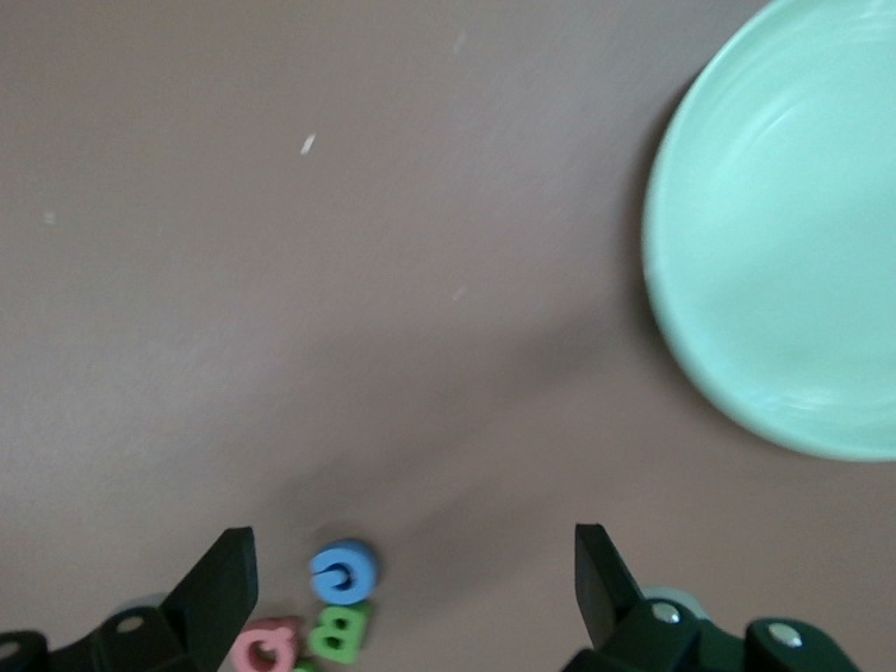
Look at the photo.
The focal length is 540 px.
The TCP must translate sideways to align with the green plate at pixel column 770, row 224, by 6 inches right.
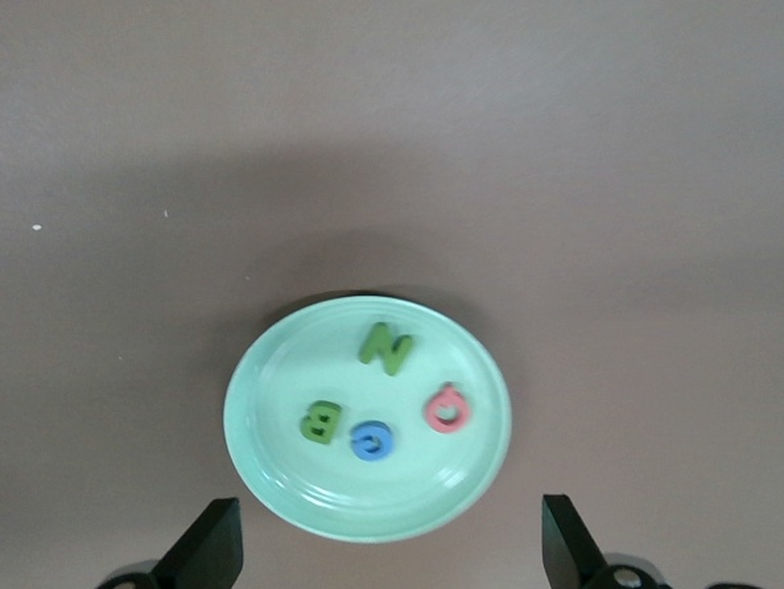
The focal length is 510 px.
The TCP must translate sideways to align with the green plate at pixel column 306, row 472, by 3 inches left.
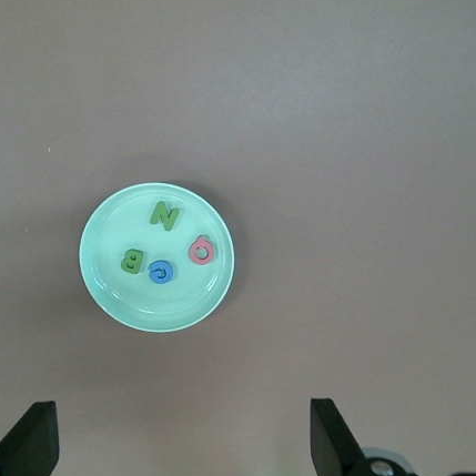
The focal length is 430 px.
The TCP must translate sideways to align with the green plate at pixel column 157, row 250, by 2 inches left.
